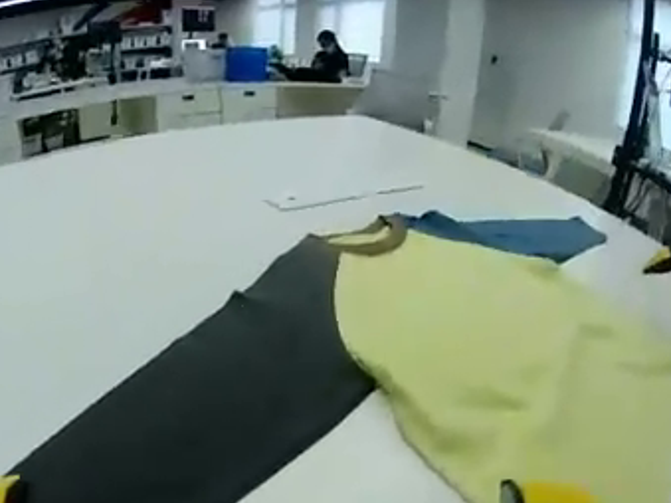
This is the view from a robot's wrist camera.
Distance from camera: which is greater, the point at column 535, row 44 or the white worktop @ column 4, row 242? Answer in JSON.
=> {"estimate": "point at column 535, row 44"}
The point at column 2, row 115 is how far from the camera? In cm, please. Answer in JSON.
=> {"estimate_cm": 154}
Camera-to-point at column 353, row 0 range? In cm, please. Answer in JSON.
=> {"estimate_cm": 517}
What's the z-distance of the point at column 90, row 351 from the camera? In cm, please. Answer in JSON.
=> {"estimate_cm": 27}
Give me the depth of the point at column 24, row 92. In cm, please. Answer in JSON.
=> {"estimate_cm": 391}
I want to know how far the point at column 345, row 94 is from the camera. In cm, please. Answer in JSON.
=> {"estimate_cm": 299}
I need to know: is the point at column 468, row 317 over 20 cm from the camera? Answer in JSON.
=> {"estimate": true}
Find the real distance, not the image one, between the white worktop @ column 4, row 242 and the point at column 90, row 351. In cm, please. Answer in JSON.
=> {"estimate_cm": 28}
